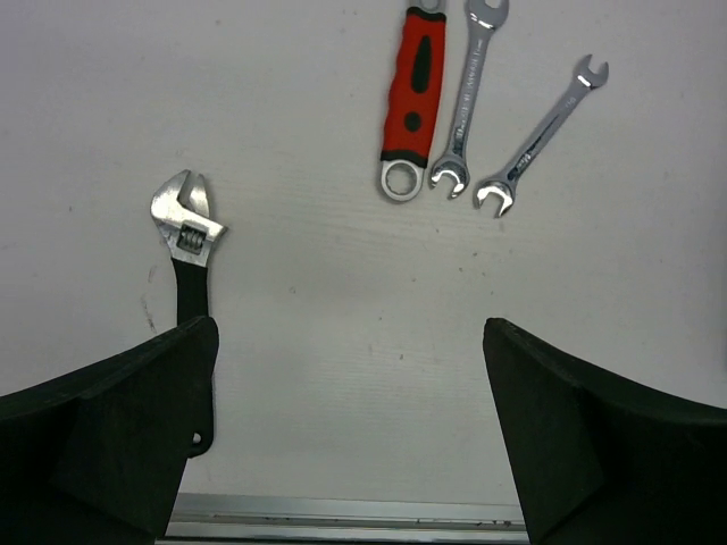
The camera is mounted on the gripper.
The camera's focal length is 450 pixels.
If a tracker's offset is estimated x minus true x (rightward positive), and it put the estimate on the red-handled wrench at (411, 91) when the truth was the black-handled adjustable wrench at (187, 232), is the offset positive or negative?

positive

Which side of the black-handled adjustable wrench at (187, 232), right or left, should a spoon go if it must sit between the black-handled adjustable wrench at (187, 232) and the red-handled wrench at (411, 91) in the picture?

right

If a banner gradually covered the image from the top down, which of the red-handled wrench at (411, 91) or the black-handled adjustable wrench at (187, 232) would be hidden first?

the red-handled wrench

